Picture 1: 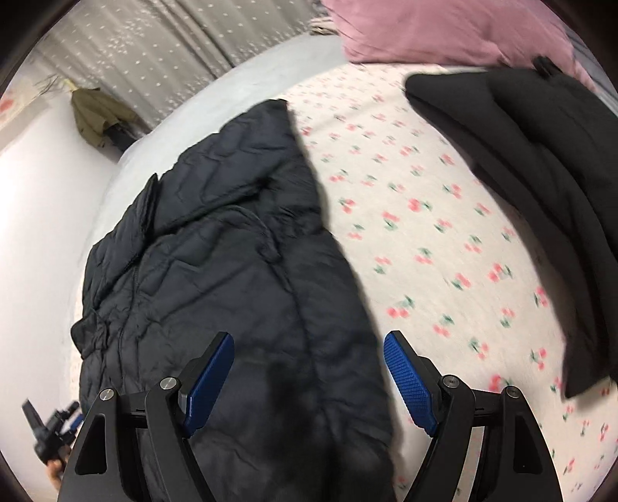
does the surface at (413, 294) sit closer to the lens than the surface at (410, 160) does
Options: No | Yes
Yes
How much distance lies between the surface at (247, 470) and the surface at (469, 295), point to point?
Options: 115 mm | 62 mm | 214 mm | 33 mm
214 mm
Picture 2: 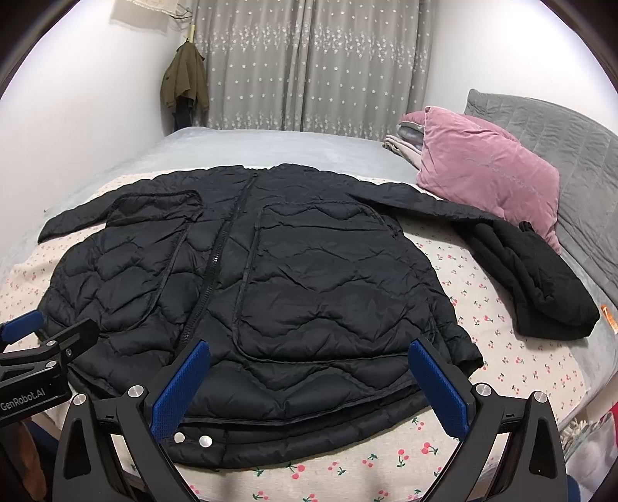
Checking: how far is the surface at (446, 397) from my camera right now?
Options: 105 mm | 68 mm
68 mm
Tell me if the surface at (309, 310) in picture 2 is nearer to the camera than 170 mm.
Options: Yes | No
No
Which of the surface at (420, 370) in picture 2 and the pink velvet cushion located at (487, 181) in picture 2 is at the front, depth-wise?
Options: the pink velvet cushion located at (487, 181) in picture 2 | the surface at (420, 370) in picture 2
the surface at (420, 370) in picture 2
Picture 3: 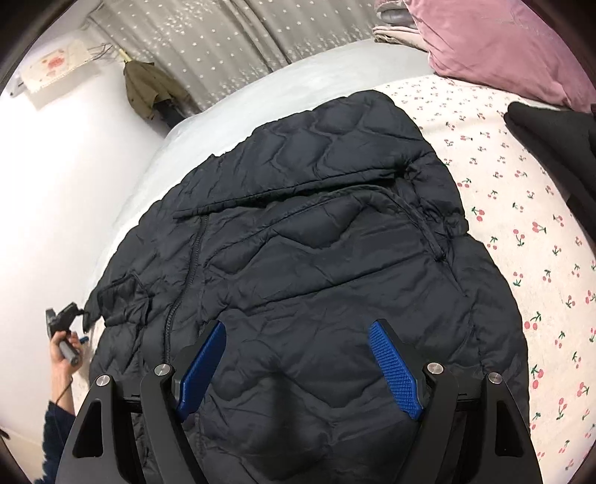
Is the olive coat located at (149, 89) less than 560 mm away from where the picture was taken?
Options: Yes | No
No
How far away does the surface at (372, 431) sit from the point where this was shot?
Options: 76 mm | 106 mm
106 mm
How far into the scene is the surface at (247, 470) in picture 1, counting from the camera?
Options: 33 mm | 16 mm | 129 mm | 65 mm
129 mm
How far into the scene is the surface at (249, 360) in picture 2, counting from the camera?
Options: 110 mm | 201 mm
201 mm
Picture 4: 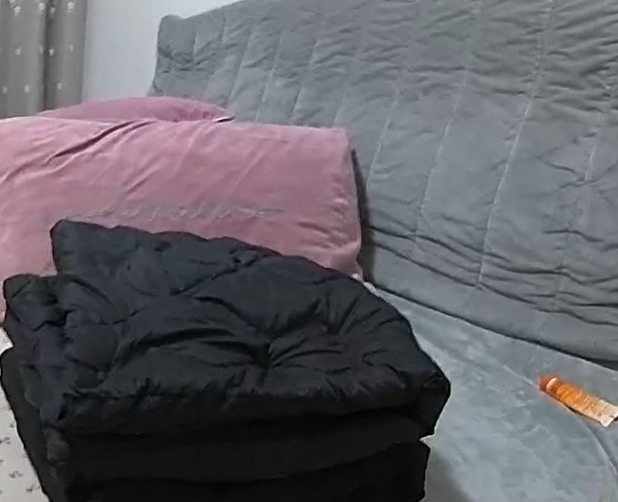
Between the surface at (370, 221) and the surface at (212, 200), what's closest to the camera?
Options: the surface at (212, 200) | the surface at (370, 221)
the surface at (212, 200)
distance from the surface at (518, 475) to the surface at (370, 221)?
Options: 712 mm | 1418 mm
712 mm
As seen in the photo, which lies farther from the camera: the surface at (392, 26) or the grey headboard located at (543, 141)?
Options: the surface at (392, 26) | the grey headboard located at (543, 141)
the surface at (392, 26)
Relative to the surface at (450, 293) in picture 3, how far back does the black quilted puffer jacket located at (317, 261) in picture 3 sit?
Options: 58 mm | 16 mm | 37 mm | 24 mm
58 mm
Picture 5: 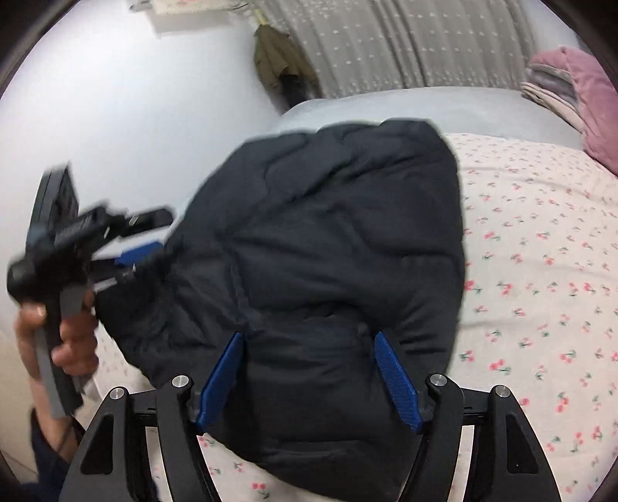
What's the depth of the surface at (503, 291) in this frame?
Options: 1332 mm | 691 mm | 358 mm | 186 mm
186 mm
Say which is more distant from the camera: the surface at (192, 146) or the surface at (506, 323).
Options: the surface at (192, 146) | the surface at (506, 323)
the surface at (192, 146)
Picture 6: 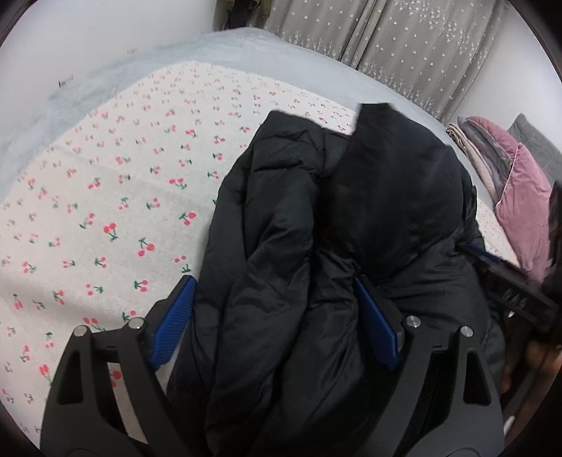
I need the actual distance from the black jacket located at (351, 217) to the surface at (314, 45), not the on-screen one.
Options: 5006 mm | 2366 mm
2366 mm
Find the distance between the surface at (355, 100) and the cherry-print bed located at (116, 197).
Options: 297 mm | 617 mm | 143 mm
617 mm
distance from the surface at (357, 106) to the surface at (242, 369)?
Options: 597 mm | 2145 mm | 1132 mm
597 mm
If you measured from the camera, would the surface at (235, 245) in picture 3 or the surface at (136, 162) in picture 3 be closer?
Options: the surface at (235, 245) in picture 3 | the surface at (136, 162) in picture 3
the surface at (235, 245) in picture 3
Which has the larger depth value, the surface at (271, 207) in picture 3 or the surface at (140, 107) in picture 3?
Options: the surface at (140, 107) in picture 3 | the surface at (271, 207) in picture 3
the surface at (140, 107) in picture 3
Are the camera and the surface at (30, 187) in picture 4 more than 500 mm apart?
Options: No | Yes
Yes
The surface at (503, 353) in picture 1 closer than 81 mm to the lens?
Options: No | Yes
No
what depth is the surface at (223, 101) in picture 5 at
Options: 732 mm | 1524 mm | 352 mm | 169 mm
1524 mm
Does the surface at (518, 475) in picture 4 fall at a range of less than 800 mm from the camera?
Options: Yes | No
Yes
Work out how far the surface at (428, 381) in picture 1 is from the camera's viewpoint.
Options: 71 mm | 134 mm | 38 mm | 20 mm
71 mm
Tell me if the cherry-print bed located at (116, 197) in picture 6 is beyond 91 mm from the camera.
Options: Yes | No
Yes
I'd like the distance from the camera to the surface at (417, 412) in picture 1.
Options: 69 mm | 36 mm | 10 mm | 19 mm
69 mm
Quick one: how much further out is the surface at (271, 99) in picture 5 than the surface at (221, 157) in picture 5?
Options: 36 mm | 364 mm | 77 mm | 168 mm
364 mm
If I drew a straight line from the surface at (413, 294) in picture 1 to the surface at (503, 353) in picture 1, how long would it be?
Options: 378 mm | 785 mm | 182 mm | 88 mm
88 mm
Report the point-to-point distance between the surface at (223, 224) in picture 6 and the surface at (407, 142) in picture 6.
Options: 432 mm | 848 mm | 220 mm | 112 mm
112 mm
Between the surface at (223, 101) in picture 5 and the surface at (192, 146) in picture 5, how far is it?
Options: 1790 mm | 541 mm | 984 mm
541 mm
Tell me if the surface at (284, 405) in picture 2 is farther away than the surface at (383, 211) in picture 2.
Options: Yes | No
No
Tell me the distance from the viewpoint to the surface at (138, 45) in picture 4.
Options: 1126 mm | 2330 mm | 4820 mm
2330 mm
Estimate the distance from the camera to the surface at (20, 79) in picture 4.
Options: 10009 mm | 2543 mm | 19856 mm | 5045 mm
2543 mm
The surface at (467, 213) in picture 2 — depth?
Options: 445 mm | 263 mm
445 mm
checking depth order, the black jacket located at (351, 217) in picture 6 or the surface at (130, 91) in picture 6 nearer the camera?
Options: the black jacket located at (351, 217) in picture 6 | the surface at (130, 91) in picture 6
the black jacket located at (351, 217) in picture 6
